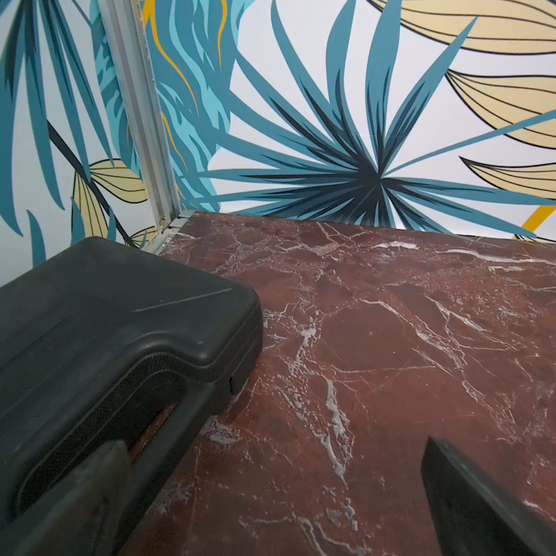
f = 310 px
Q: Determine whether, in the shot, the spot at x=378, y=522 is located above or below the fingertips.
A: Below.
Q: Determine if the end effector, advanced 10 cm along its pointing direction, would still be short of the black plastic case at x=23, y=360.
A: No.
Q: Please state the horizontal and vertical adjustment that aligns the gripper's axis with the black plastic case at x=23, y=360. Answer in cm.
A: left 14.7 and down 3.6
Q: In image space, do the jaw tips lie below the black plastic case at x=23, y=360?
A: Yes.
